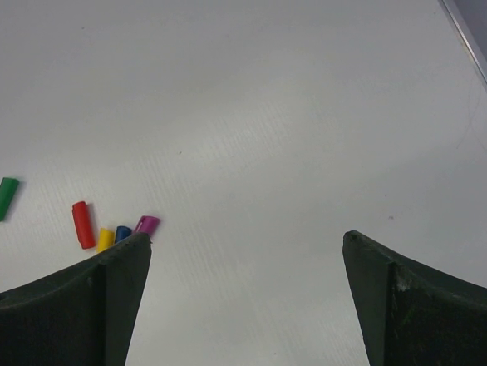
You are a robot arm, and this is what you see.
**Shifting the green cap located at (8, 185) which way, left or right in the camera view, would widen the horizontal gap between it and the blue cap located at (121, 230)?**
Left

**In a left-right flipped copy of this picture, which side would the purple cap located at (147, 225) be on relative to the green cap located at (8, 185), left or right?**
Left

